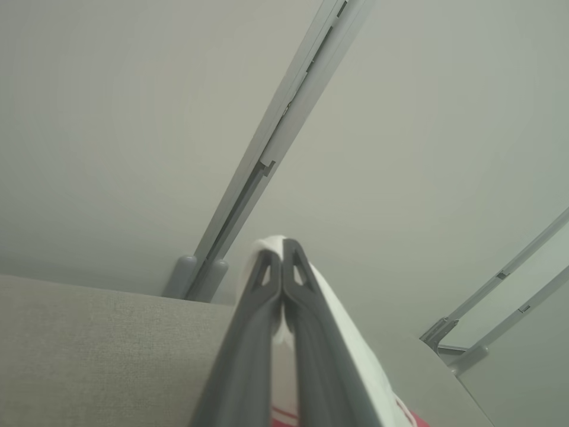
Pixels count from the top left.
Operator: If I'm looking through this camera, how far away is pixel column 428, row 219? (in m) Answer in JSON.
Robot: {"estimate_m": 0.749}
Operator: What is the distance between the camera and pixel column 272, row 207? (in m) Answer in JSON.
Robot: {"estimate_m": 0.602}
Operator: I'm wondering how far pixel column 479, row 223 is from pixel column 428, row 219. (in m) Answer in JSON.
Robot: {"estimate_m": 0.195}
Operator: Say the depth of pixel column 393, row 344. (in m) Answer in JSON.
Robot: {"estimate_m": 0.495}
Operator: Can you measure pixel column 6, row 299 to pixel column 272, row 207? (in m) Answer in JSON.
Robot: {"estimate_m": 0.437}
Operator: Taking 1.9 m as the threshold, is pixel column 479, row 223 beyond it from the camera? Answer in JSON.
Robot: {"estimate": false}
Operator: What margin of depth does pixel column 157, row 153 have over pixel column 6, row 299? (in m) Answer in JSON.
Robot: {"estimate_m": 0.251}
